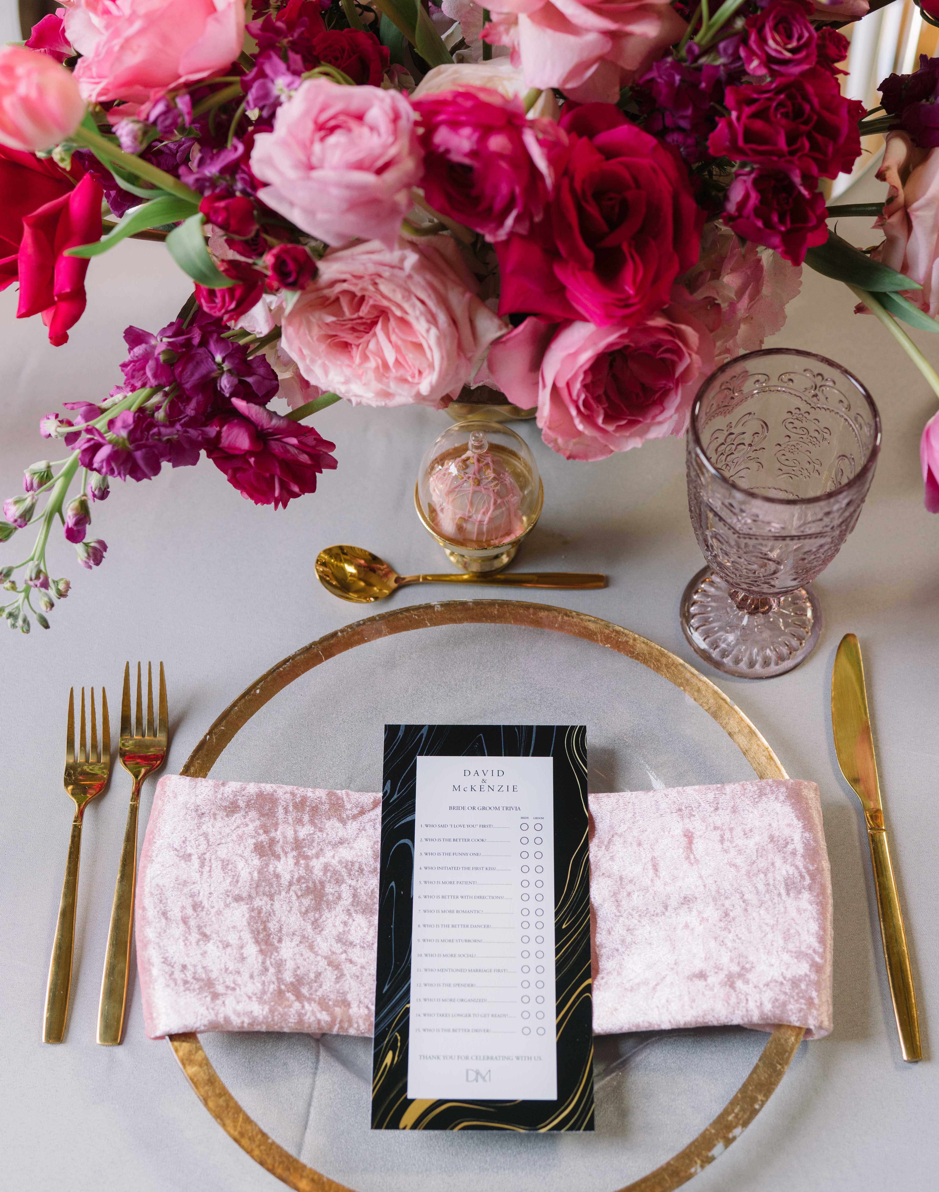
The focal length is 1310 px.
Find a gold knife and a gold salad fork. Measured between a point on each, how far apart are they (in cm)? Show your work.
Gold knife: pixel (868, 794), depth ≈ 67.9 cm
Gold salad fork: pixel (137, 767), depth ≈ 69.5 cm
Gap across the image ≈ 38.2 cm
Depth gap = 69.5 − 67.9 = 1.6 cm
Total distance = √(gap across the image² + depth gap²) = √(38.2² + 1.6²) = 38.2 cm
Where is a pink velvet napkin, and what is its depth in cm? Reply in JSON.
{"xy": [317, 910], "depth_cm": 63.3}
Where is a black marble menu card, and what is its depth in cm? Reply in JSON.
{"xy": [483, 932], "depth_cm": 62.9}
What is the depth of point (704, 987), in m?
0.605
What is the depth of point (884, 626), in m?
0.733
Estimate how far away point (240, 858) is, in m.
0.636
